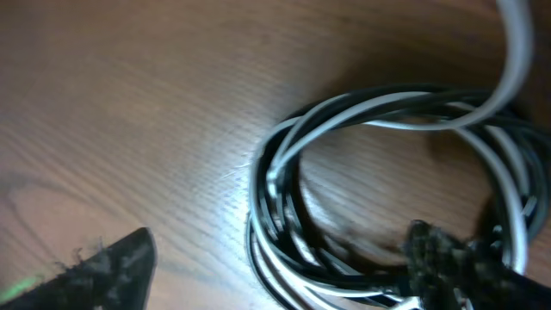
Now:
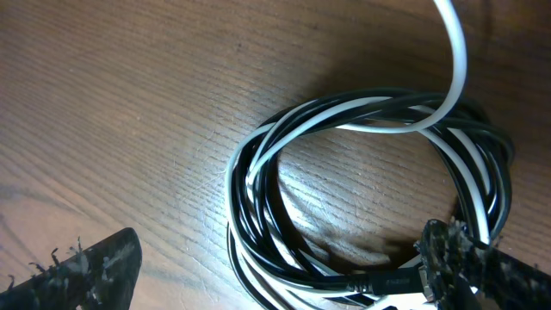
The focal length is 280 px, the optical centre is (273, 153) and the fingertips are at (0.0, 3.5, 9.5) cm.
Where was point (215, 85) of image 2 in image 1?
[238, 77]
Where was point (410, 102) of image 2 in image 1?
[448, 99]
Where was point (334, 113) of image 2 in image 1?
[366, 108]
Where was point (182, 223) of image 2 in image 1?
[197, 217]
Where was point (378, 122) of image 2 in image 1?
[409, 119]
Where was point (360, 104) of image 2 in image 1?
[394, 99]
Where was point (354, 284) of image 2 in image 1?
[378, 285]
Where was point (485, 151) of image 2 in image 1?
[527, 150]
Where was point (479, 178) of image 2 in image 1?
[517, 178]
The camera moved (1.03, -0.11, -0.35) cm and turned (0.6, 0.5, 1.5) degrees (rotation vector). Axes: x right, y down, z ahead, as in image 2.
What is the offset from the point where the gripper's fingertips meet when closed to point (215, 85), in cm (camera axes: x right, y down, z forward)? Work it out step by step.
Same point in image 1: (238, 77)
Lens distortion: small
Without the rotation = (238, 77) rotated by (-0.6, -0.5, -1.5) degrees = (234, 81)
Parallax in x = 234 - 215 = 19 px
Pixels from centre = 234 - 273 = -39 px
Depth = (focal length * move right - pixels from centre * move ahead) / parallax = (280 * 1.03 - (-39) * (-0.35)) / 19 = (288.4 - 13.65) / 19 = 274.75 / 19 = 14.5 cm
Right of the camera = (x - centre x) * depth / focal length = (215 - 273) * 14.5 / 280 = -3.0 cm
Down from the camera = (y - centre y) * depth / focal length = (85 - 153) * 14.5 / 280 = -3.5 cm
From the fingertips = (right, down, depth) - fingertips = (-3.0, -3.5, 14.5) - (0.0, 3.5, 9.5) = (-3.0, -7.0, 5.0) cm
Between the fingers? no
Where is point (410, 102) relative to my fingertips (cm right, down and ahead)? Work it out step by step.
Same point in image 1: (448, 99)
Lens distortion: small
Without the rotation = (448, 99) rotated by (-0.6, -0.5, -1.5) degrees = (443, 98)
Parallax in x = 443 - 410 = 33 px
Pixels from centre = 443 - 273 = 170 px
Depth = (focal length * move right - pixels from centre * move ahead) / parallax = (280 * 1.03 - 170 * (-0.35)) / 33 = (288.4 - (-59.5)) / 33 = 347.9 / 33 = 10.5 cm
Right of the camera = (x - centre x) * depth / focal length = (410 - 273) * 10.5 / 280 = 5.1 cm
Down from the camera = (y - centre y) * depth / focal length = (102 - 153) * 10.5 / 280 = -1.9 cm
From the fingertips = (right, down, depth) - fingertips = (5.1, -1.9, 10.5) - (0.0, 3.5, 9.5) = (5.1, -5.4, 1.0) cm
Between the fingers? no
